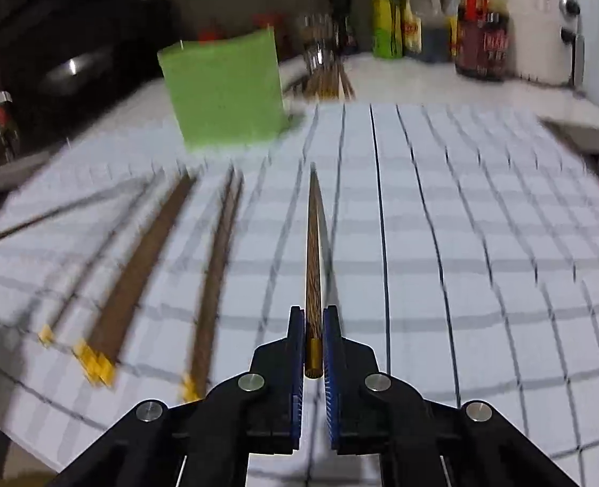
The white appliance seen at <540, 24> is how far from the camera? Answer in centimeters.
Estimated at 43.6 centimeters.
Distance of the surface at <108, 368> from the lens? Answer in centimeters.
Around 19.2 centimeters.
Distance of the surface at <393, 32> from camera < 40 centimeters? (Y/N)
N
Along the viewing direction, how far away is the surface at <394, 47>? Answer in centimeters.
About 67.1 centimeters.
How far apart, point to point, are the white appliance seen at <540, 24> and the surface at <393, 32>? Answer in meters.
My estimate is 0.357 meters.
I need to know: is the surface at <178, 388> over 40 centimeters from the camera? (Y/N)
N
